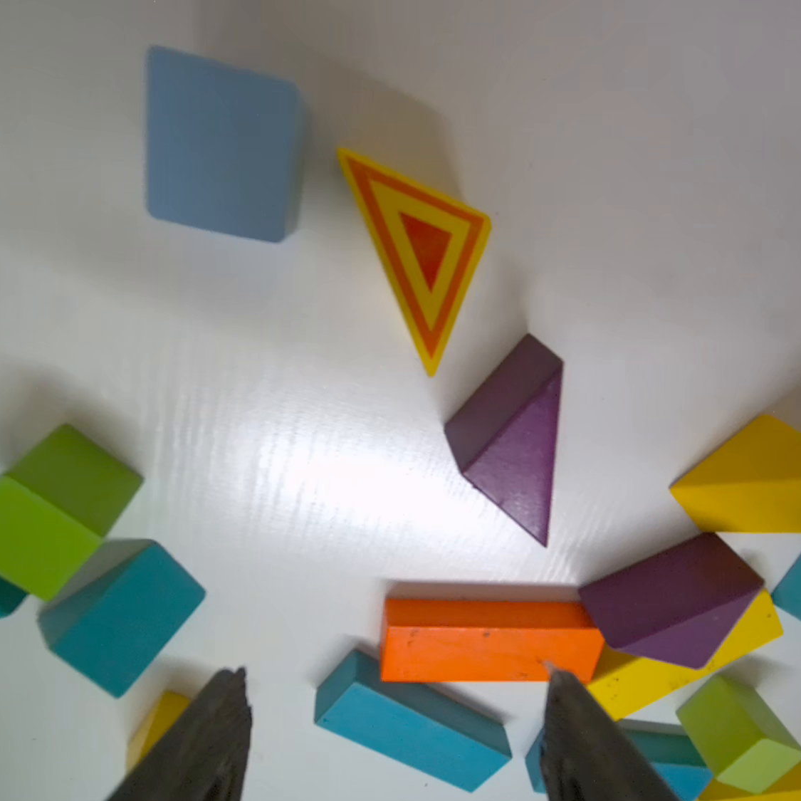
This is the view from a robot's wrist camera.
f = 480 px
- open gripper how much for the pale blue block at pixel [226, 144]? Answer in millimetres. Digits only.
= 32
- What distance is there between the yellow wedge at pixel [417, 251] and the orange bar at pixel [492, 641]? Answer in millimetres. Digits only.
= 142
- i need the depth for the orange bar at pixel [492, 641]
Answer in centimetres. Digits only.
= 18.6
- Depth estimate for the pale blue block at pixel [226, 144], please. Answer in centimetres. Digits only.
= 9.9
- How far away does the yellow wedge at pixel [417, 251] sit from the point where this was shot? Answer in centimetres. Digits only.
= 11.3
